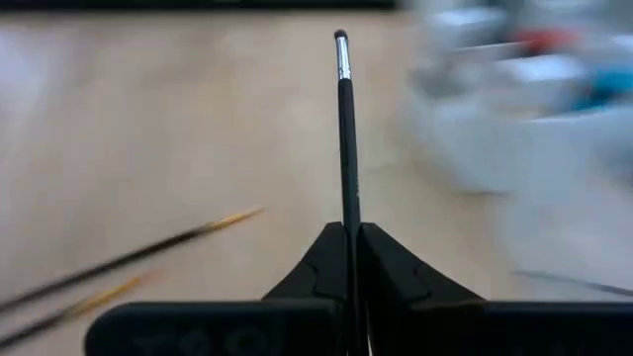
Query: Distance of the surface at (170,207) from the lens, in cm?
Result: The surface at (170,207) lies at roughly 21.6cm from the camera.
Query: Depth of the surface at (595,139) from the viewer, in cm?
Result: The range from the camera to the surface at (595,139) is 23.3cm.
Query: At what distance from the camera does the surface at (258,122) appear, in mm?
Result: The range from the camera to the surface at (258,122) is 284mm.
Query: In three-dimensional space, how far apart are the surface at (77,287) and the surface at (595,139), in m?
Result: distance from the surface at (77,287) to the surface at (595,139) is roughly 0.352m
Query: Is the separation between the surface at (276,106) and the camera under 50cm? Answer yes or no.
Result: Yes.
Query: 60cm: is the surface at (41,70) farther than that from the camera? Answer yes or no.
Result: No.
